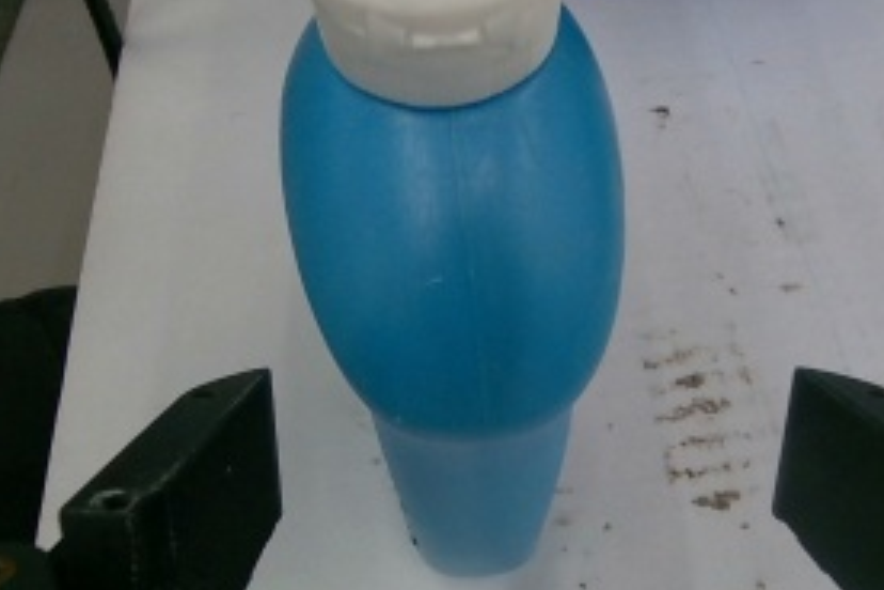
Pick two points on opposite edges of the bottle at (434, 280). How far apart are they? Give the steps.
Physical size ~ 4.7 cm
Opposite edges: (302, 280), (619, 280)
Size in the image = 619 - 302 = 317 px
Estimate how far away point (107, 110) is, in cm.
121.6
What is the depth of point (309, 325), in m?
0.276
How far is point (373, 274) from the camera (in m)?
0.095
